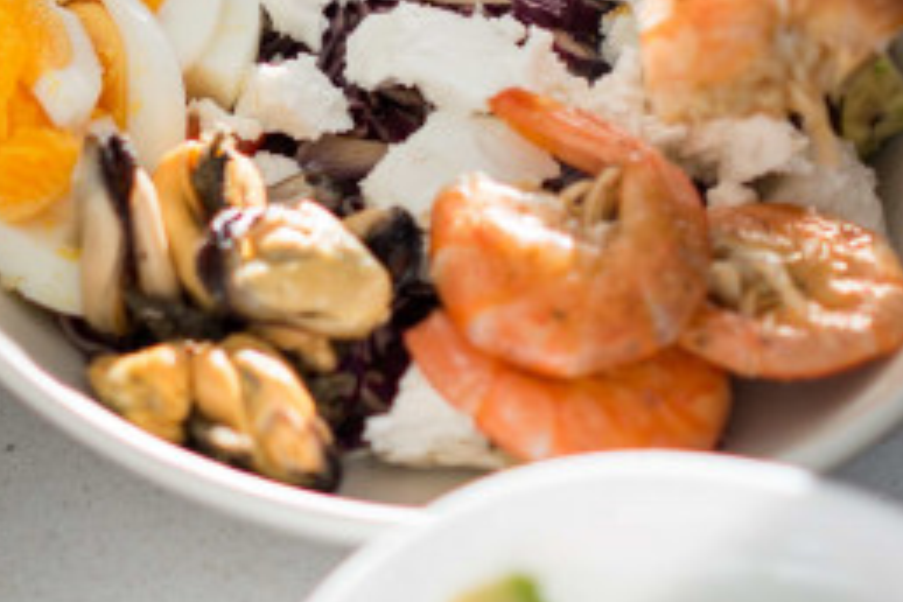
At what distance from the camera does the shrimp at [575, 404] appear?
Approximately 50.0 cm.
